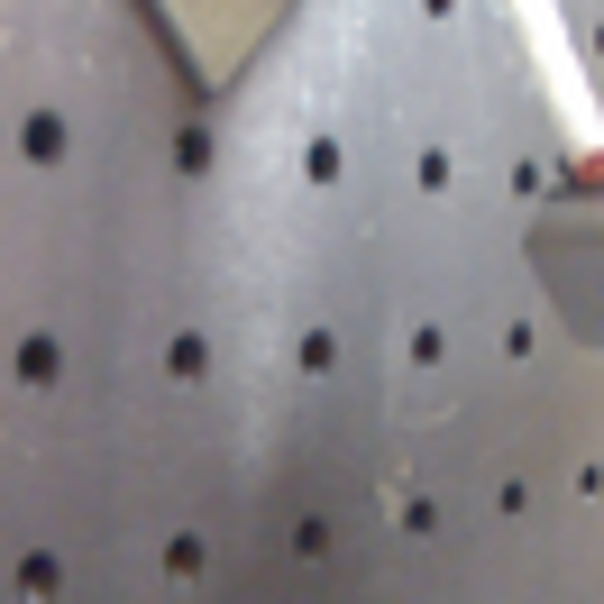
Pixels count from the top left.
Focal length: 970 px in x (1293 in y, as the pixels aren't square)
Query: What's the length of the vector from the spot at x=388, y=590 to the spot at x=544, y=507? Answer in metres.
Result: About 0.043 m.
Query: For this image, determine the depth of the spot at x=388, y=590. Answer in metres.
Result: About 0.182 m.
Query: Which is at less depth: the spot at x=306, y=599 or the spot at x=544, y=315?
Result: The spot at x=306, y=599.
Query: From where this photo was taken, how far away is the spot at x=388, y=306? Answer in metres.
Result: About 0.177 m.
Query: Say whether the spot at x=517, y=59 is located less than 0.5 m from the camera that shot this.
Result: Yep.
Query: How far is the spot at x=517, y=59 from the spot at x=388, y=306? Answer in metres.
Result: About 0.049 m.
